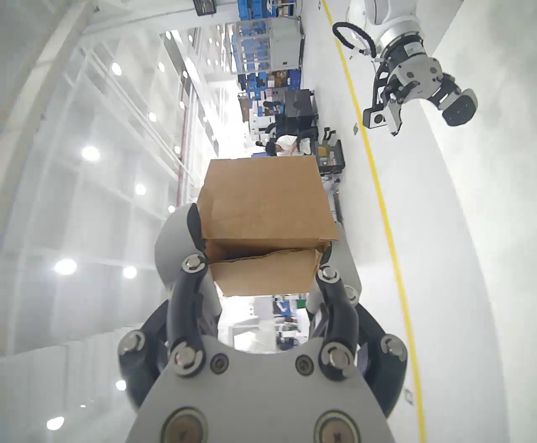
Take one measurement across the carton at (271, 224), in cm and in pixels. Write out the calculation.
Actual size ≈ 7.3 cm
Edges: (201, 229), (334, 221)
Apparent size = √((334 − 201)² + (229 − 221)²) = 133 px
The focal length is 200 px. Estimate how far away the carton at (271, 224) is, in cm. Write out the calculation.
Distance = focal length × actual size / apparent size = 200 × 7.3 / 133 = 11.0 cm
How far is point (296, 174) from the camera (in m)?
0.134
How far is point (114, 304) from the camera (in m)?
5.141
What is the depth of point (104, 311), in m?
4.864
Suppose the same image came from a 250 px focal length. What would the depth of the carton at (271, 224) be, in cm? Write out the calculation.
Distance = focal length × actual size / apparent size = 250 × 7.3 / 133 = 13.7 cm
